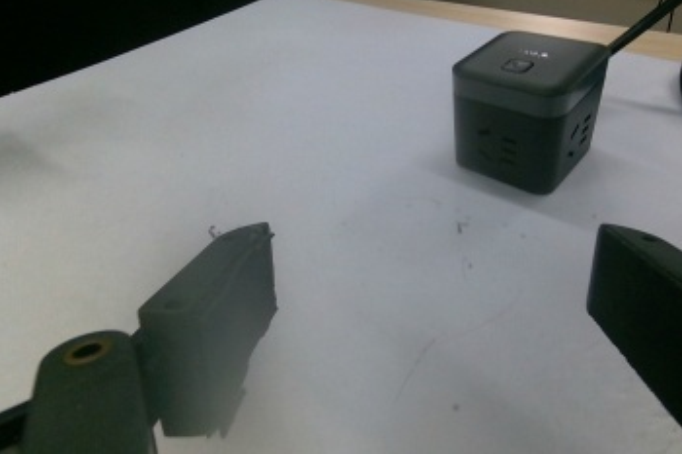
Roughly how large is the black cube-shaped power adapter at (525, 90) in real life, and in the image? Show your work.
Real size ≈ 7.6 cm
Edges: (507, 182), (536, 36)
Size in the image = √((536 - 507)² + (182 - 36)²) = 149 px
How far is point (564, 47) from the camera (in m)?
0.21
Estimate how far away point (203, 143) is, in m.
0.30
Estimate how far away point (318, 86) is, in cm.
33.9
